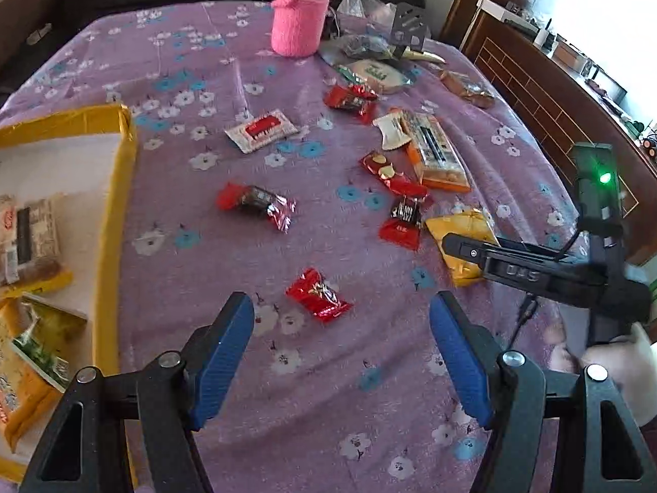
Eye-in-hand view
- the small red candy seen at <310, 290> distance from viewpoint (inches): 8.1
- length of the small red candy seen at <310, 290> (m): 0.038
